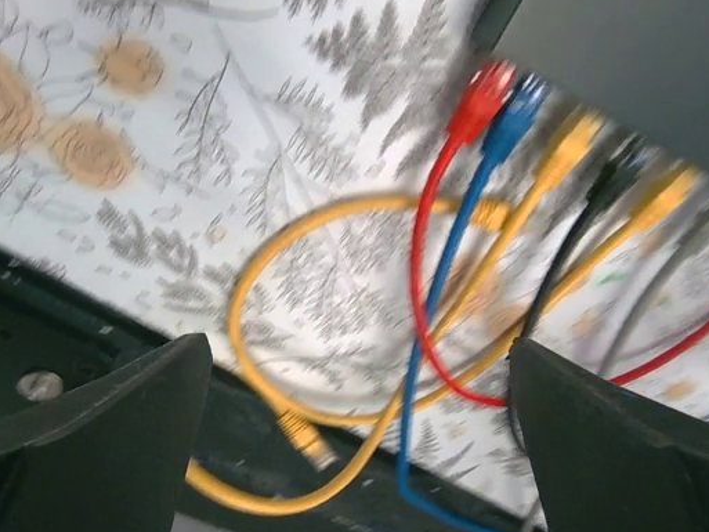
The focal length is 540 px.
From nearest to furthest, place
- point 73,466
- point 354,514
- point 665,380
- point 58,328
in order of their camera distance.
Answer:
point 73,466
point 58,328
point 665,380
point 354,514

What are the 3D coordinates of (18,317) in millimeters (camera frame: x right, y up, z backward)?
(-156, -24, -250)

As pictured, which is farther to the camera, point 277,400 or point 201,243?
point 277,400

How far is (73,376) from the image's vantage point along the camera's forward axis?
10.51 inches

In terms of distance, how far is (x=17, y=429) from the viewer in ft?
0.272

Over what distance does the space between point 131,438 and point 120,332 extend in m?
0.180

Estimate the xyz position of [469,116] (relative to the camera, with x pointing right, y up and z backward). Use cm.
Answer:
(4.3, 5.5, -20.3)

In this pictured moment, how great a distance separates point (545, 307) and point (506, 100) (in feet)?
0.342

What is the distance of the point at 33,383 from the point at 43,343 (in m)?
0.025

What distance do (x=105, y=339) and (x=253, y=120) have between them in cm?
13.5

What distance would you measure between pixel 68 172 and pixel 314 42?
109 mm

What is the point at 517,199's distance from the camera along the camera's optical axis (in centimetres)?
24.5

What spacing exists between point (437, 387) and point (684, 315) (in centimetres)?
14.6

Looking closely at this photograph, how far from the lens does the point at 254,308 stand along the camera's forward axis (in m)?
0.265

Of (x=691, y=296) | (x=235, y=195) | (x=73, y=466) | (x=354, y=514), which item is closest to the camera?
(x=73, y=466)

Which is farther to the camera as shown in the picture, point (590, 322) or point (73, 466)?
point (590, 322)

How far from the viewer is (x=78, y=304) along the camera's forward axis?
253mm

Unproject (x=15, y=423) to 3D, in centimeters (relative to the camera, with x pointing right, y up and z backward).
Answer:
(-5.4, -2.5, -8.6)

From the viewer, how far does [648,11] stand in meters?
0.179

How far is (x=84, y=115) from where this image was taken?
8.05 inches

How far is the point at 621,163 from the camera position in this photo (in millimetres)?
222

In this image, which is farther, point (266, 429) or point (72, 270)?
point (266, 429)

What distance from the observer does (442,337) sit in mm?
289
